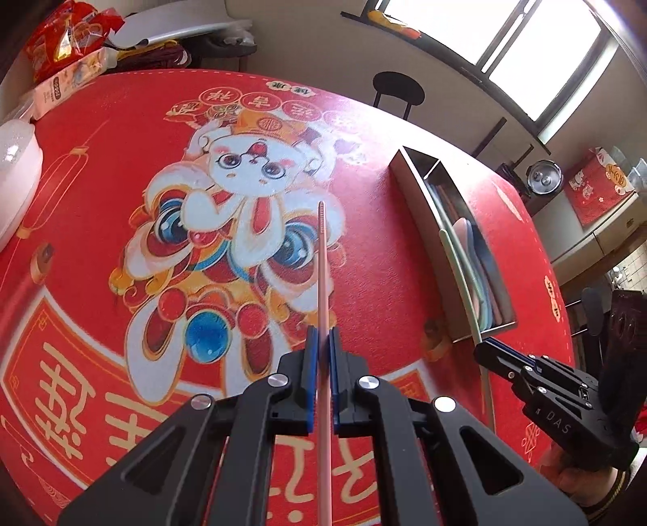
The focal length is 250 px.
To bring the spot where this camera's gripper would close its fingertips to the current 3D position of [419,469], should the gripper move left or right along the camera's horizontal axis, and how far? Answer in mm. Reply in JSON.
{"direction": "right", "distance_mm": 24}

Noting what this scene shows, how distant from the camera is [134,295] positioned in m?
0.157

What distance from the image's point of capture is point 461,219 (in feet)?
0.938

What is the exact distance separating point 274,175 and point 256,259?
0.367ft

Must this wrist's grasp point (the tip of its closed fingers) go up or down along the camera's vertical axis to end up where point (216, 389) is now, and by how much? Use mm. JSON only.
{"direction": "down", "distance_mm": 50}

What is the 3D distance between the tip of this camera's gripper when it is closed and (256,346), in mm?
69

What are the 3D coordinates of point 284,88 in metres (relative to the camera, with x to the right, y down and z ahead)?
(-0.073, -0.351, 0.389)

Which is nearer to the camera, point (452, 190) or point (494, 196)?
point (452, 190)

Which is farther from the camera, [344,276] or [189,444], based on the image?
[344,276]

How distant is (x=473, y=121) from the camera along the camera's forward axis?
1.031 m

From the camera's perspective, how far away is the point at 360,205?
0.281 metres

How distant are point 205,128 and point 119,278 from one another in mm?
225

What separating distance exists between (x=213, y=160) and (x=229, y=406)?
0.860 feet

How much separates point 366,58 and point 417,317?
118.4cm

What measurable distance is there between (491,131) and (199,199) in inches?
62.61

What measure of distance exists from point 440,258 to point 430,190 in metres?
0.143

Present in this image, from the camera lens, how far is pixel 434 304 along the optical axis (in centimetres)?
24.7

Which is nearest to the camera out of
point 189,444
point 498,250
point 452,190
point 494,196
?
point 189,444

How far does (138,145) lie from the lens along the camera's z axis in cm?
22.4

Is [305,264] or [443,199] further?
[443,199]

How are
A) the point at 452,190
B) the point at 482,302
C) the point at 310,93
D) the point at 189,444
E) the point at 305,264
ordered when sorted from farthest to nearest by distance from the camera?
the point at 310,93 > the point at 452,190 > the point at 482,302 > the point at 305,264 > the point at 189,444

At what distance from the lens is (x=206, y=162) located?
242 millimetres

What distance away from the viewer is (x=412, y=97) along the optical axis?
2.586 feet

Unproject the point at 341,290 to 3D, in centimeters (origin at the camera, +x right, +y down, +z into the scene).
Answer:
(1.8, 1.8, 22.0)

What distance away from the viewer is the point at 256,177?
0.253 m

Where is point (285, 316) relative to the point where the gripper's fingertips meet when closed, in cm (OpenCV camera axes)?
(-2.8, 0.2, 6.2)

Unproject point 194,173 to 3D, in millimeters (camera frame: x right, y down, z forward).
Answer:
(-137, -103, 230)
